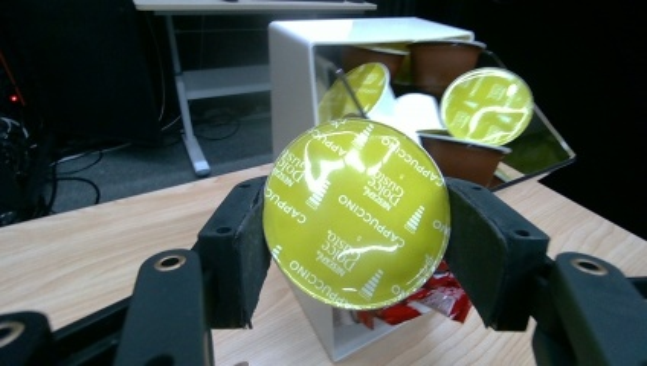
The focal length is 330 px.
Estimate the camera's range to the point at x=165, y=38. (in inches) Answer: The point at x=165, y=38 sits about 60.6 in away.
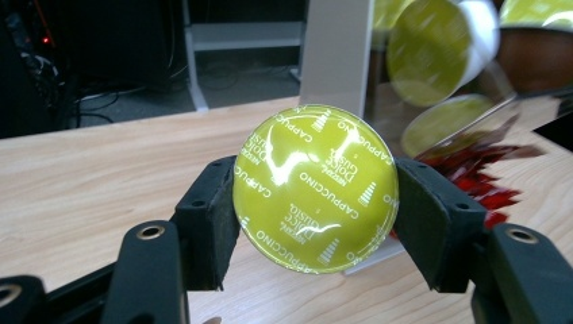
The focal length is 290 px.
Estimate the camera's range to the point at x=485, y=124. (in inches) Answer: The point at x=485, y=124 sits about 5.8 in away.
